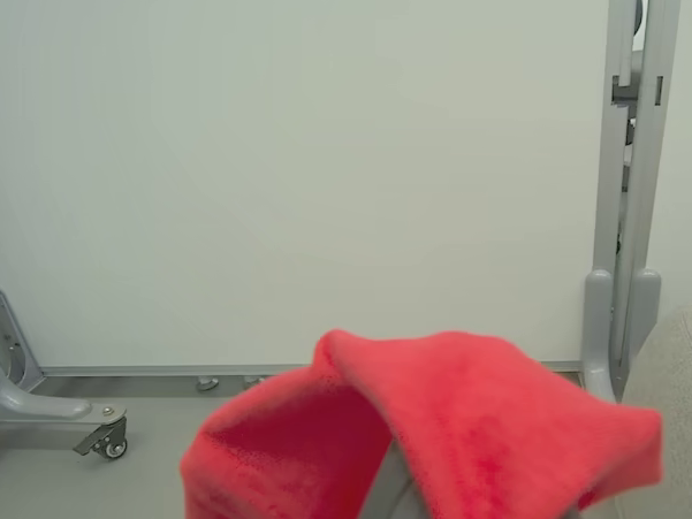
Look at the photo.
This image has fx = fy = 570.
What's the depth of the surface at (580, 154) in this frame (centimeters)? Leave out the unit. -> 71.7
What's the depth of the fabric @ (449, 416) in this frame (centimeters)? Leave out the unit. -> 8.0
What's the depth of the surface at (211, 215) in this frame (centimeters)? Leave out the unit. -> 87.3
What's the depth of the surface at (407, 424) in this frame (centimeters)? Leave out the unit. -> 7.8
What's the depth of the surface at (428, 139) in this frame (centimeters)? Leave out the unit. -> 75.7
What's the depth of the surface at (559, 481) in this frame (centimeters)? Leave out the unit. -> 6.8
